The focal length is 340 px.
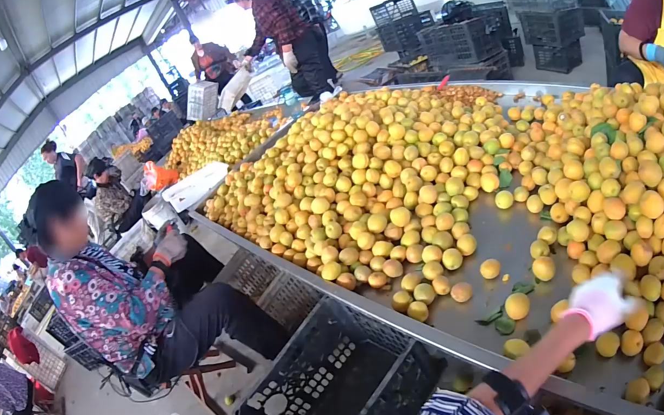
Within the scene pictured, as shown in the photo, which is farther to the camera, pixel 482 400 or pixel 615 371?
pixel 615 371

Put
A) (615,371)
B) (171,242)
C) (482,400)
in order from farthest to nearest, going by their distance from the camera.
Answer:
(171,242) → (615,371) → (482,400)

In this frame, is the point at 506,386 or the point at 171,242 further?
the point at 171,242

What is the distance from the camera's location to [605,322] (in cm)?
28.9

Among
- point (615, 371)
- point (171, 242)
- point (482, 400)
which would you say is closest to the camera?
point (482, 400)

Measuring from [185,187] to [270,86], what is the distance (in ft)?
7.638

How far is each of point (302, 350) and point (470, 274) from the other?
52.8cm

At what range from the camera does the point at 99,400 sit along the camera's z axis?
139.1 cm

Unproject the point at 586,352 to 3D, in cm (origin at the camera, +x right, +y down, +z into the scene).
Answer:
(42.0, 23.6, 39.7)

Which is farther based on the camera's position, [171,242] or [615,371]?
[171,242]

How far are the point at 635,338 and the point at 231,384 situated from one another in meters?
1.387

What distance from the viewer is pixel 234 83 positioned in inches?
97.66

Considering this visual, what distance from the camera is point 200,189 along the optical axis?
1.605m

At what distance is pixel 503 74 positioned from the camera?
2107mm

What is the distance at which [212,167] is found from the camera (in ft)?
5.740

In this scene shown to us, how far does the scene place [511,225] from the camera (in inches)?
27.53

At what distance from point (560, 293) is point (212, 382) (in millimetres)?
1351

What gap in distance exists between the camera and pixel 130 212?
101.67 inches

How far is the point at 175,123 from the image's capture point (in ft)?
11.751

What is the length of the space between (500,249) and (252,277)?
3.535ft

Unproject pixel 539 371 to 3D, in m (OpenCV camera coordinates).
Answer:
(0.238, 0.189, 0.298)

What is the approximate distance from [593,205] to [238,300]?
0.899 metres

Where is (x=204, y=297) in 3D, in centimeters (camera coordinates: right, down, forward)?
(-35.7, 23.7, 85.3)
